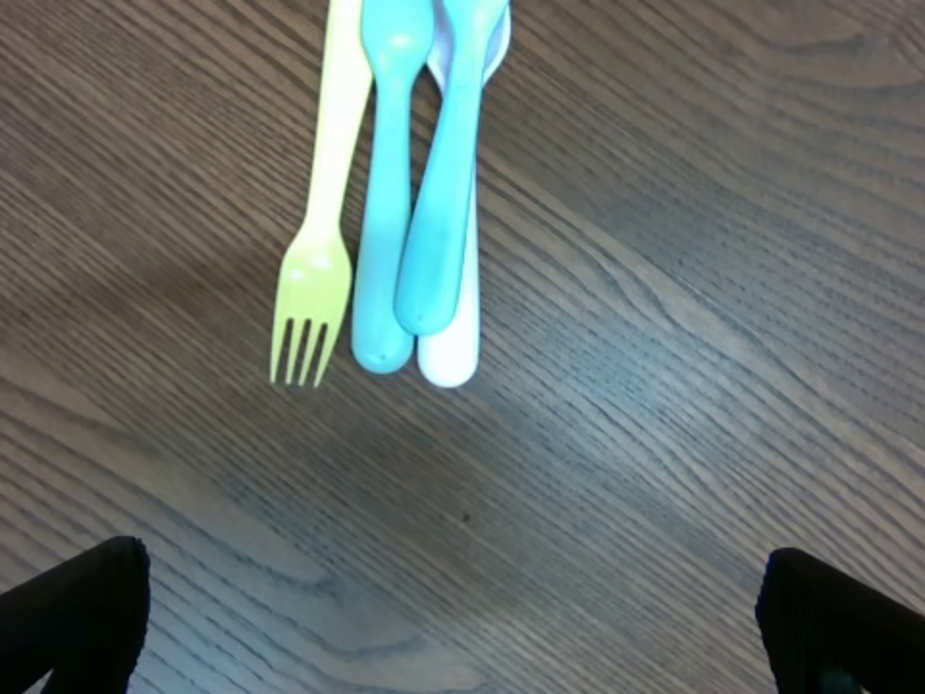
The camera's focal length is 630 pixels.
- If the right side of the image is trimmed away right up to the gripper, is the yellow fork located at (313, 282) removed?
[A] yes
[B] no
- B
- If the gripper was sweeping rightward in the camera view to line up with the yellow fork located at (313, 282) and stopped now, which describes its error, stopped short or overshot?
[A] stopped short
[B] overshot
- B
